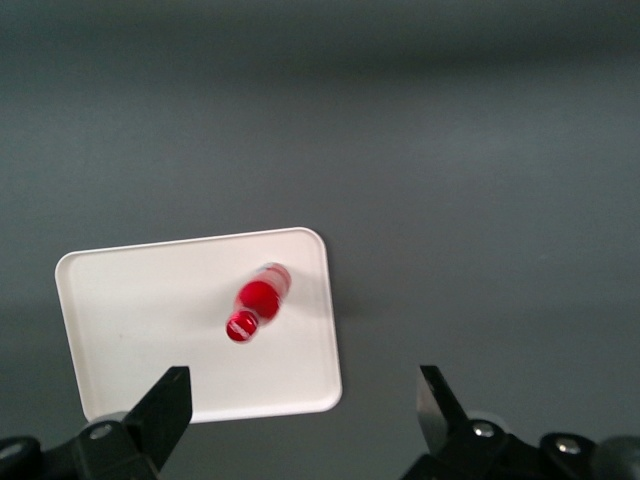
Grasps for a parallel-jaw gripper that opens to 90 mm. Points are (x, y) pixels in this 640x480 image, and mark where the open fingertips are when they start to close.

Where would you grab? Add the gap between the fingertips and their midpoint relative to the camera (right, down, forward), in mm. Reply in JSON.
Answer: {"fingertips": [[233, 290], [264, 346]], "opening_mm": 63, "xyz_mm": [-73, 76, 375]}

